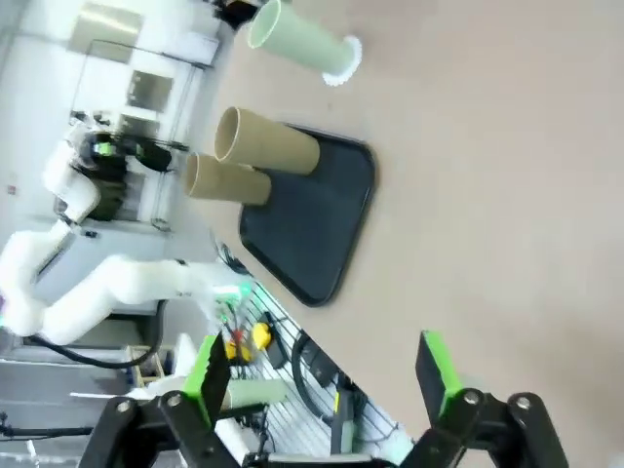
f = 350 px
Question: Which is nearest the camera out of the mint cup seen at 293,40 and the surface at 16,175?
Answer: The mint cup seen at 293,40

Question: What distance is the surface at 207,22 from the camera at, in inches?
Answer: 140.7 inches

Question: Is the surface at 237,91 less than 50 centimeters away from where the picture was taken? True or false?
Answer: False

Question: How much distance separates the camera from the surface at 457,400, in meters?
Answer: 0.093 meters

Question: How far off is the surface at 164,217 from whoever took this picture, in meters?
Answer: 4.275 meters

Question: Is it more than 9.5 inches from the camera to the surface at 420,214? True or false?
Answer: True

